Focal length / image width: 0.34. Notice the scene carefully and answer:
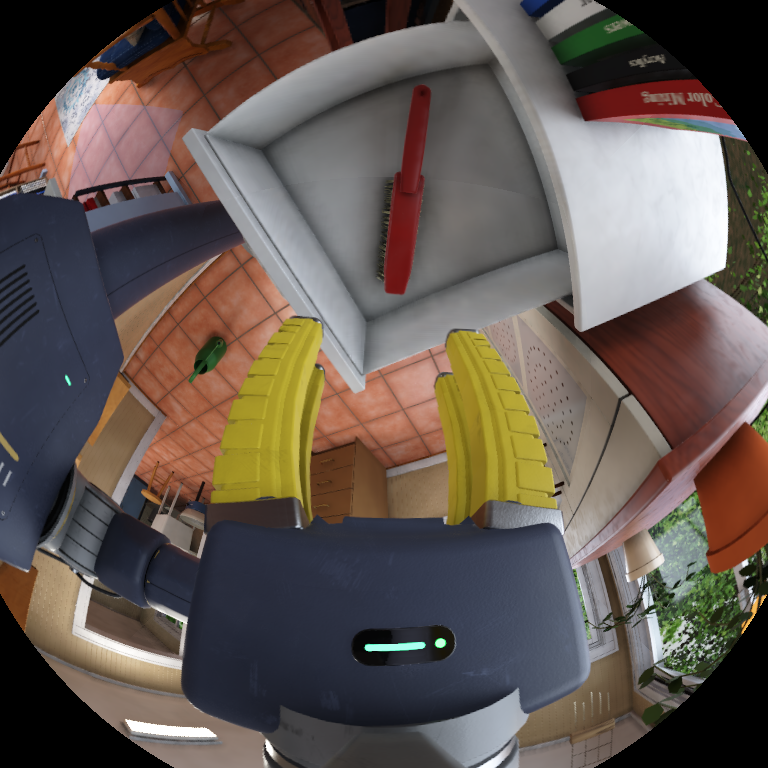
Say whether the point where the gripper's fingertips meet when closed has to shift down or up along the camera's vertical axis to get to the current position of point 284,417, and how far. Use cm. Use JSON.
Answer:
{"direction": "down", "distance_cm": 2.4}

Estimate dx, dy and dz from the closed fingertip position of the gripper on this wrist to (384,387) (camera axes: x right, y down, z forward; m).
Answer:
(0.004, 0.035, 1.518)

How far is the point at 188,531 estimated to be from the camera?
7.995 ft

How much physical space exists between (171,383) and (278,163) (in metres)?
2.055

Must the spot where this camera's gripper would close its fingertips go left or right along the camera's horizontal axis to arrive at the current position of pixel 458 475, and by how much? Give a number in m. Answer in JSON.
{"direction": "right", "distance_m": 0.031}

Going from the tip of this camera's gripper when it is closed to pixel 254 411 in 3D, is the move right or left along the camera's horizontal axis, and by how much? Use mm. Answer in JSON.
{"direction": "left", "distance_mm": 41}

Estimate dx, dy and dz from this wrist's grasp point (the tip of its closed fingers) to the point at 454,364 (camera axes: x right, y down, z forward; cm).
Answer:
(3.5, 0.4, -2.1)

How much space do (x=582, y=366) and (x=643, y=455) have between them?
0.146 m

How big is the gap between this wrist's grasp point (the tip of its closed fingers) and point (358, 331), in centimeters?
23.0

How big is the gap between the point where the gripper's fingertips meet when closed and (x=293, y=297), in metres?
0.149

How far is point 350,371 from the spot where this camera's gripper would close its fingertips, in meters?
0.159

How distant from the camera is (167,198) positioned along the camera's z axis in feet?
2.338

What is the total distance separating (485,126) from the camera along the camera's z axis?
22.0cm

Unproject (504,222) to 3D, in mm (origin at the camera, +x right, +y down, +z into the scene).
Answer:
(180, -242, 315)

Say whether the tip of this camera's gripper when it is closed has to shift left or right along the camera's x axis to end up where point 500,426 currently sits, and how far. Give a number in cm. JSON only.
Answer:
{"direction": "right", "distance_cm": 4.0}

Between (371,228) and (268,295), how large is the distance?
1.120 metres

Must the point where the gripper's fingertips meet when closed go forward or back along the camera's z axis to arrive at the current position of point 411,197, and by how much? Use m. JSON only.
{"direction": "forward", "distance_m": 0.105}

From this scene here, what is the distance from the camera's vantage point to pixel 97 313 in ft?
0.529

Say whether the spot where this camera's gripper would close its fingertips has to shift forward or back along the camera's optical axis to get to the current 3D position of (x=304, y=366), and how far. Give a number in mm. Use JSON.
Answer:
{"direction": "back", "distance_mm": 45}

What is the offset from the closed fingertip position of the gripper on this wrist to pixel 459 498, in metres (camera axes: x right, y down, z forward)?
(0.030, 0.058, -0.053)
